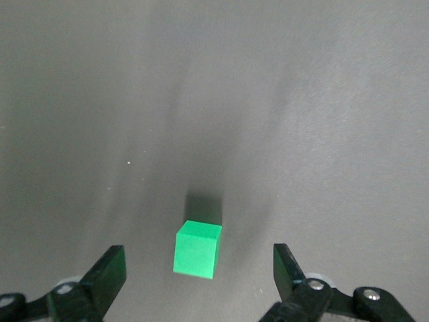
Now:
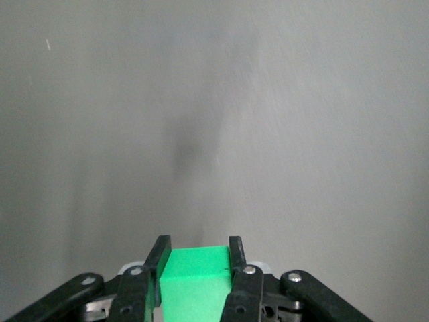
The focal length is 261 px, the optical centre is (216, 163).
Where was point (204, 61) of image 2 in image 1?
[264, 197]
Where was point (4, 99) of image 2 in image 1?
[85, 198]
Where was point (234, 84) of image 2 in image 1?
[289, 223]
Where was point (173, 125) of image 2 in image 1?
[225, 248]
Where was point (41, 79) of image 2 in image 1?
[116, 187]
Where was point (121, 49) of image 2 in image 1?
[189, 174]
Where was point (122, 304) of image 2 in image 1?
on the gripper
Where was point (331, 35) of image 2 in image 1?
[400, 194]
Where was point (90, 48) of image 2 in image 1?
[161, 168]
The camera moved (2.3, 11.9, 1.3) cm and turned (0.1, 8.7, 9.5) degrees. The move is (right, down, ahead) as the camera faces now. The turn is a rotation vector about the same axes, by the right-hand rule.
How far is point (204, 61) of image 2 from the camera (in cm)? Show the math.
Same point in image 1: (264, 197)
Lens distortion: small
With the camera's turn undone = (264, 197) rotated by (-0.1, -8.7, -9.5) degrees = (229, 192)
Disparity in y = 192 - 61 = 131 px
Pixels from centre = 192 - 163 = 29 px
Depth = (focal length · move down - pixels from centre · move ahead) / disparity = (261 · 11.9 - 29 · 1.3) / 131 = (3105.9 - 37.7) / 131 = 3068.2 / 131 = 23.4 cm
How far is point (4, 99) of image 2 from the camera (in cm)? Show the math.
Same point in image 1: (85, 198)
Lens distortion: small
With the camera's turn undone = (85, 198) rotated by (-0.1, -8.7, -9.5) degrees = (40, 228)
Disparity in y = 228 - 99 = 129 px
Pixels from centre = 228 - 163 = 65 px
Depth = (focal length · move down - pixels from centre · move ahead) / disparity = (261 · 11.9 - 65 · 1.3) / 129 = (3105.9 - 84.5) / 129 = 3021.4 / 129 = 23.4 cm
